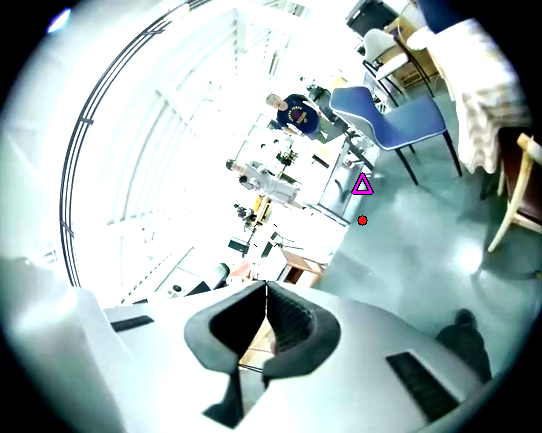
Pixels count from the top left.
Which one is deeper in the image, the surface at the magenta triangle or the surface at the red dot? the surface at the magenta triangle
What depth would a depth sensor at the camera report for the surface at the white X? ~13.9ft
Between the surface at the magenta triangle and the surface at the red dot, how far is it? ~1.6ft
